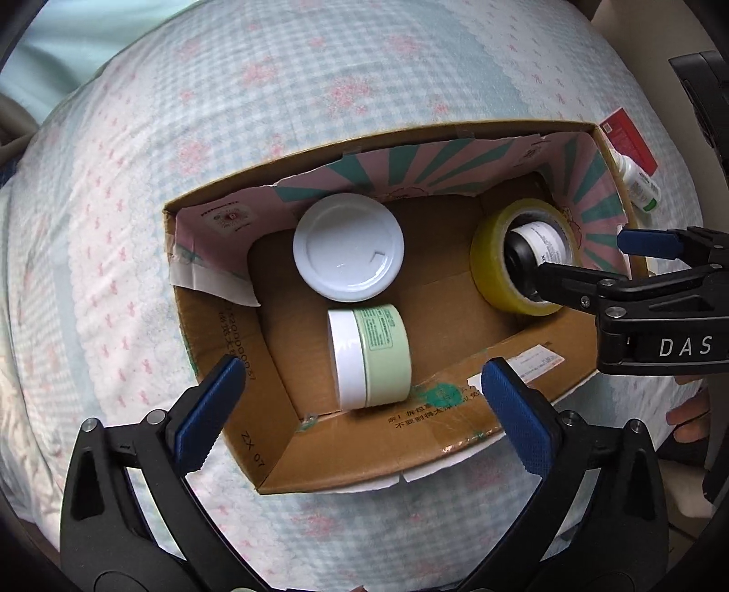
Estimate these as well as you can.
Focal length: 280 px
[request] What depth would a depth sensor at the camera report for the green jar near (372, 358)? (in inches) Tell me briefly.
[reply] Estimated at 5.9 inches.
[request] How far back from the lens is the cardboard box near (273, 437)? (in inches) Tell me briefly.
[reply] Roughly 6.0 inches from the viewpoint.
[request] Give me the direct distance from the cardboard box near (273, 437) to the green jar near (372, 358). (in inches) Answer in a sentence.
[reply] They're about 3.4 inches apart.
[request] What depth does the camera see the point at (547, 117) at? (in inches) Tell me briefly.
[reply] Depth: 9.3 inches.
